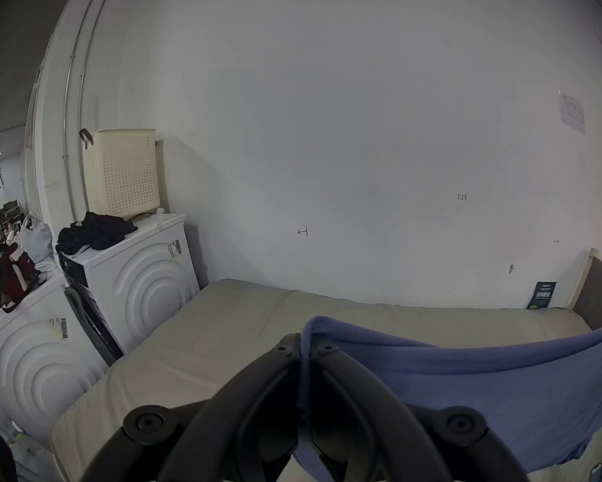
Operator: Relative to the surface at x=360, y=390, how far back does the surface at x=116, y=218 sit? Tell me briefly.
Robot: The gap is 70.0 centimeters.
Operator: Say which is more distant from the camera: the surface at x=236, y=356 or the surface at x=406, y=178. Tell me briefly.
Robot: The surface at x=406, y=178.
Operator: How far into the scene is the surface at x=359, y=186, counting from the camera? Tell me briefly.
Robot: The camera is 79.4 centimeters from the surface at x=359, y=186.
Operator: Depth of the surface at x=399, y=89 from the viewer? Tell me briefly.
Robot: Estimated at 61.0 centimeters.
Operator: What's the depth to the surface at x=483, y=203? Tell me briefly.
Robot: Close to 64.2 centimeters.
